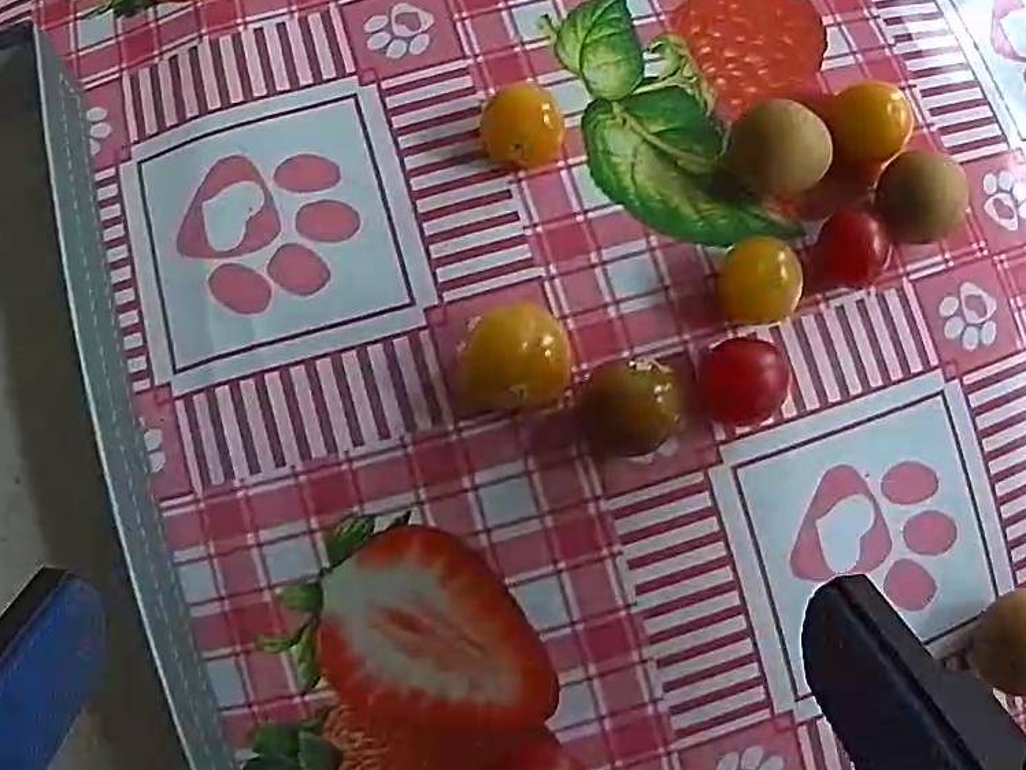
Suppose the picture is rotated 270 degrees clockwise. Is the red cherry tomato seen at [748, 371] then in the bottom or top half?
Top.

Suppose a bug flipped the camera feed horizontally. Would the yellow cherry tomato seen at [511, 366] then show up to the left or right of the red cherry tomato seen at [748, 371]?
Right.

